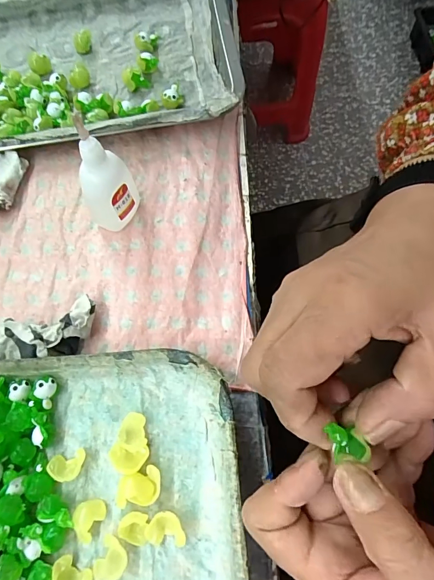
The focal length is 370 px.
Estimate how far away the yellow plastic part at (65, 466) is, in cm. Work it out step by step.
Edge pixels: (47, 465), (83, 465)
Physical span ≈ 2.3 cm
Apparent span = 83 − 47 = 36 px
Distance from the camera = focal length × physical span ÷ apparent span = 370 × 2.3 ÷ 36 = 23.6 cm
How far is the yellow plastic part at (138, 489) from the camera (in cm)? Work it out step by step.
Edge pixels: (147, 465), (147, 507)
Physical span ≈ 2.5 cm
Apparent span = 507 − 465 = 42 px
Distance from the camera = focal length × physical span ÷ apparent span = 370 × 2.5 ÷ 42 = 22.0 cm
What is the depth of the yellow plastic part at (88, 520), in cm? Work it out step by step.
Edge pixels: (102, 499), (78, 538)
Physical span ≈ 2.8 cm
Apparent span = √((102 − 78)² + (538 − 499)²) = 46 px
Distance from the camera = focal length × physical span ÷ apparent span = 370 × 2.8 ÷ 46 = 22.5 cm
